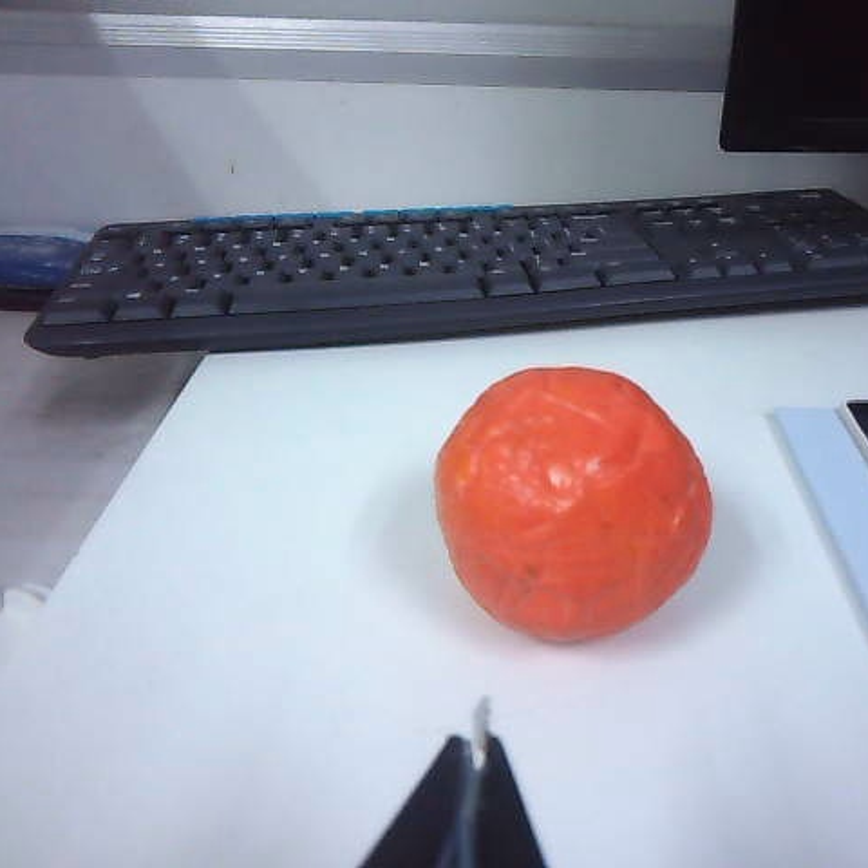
Prompt: Give the lateral move that would center the gripper on the orange.
Response: That's 1.2 centimetres right.

Prompt: What's the along-axis gap between the gripper tips and the orange?
Response: Close to 9.9 centimetres.

